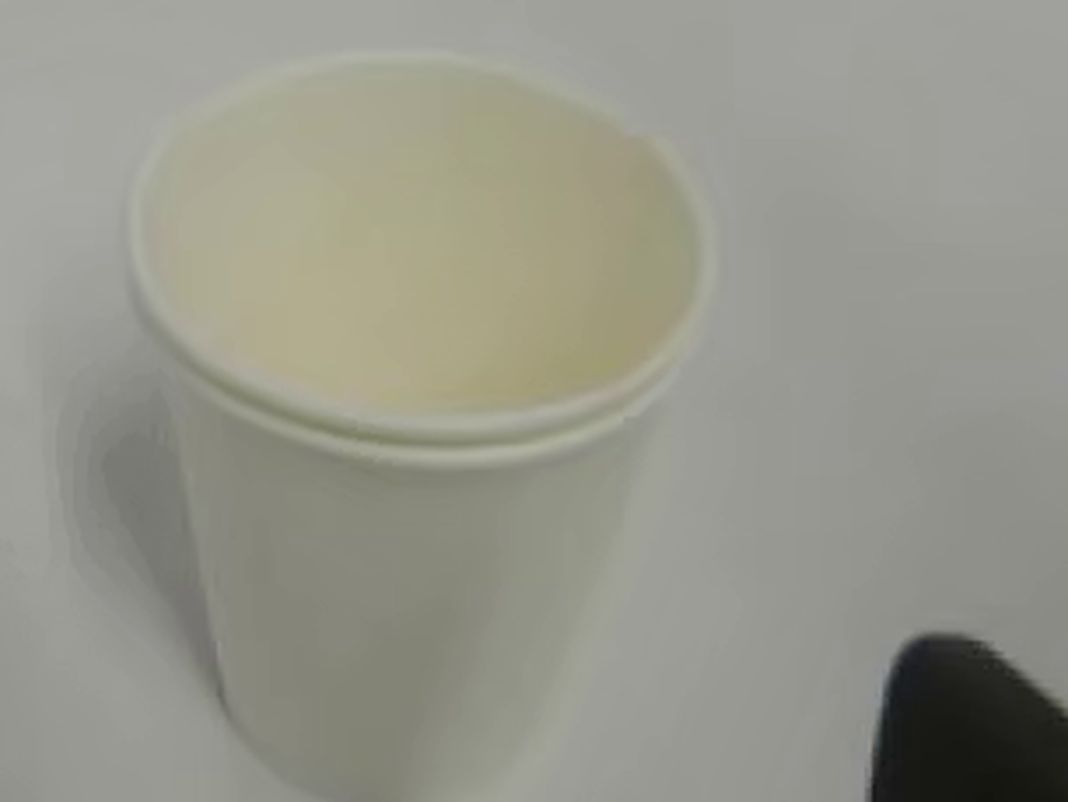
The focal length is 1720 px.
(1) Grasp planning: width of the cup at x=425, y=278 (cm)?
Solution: Roughly 6.4 centimetres
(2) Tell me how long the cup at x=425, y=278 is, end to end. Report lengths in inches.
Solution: Roughly 4.0 inches
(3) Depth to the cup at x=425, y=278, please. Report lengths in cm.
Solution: Roughly 25.9 centimetres
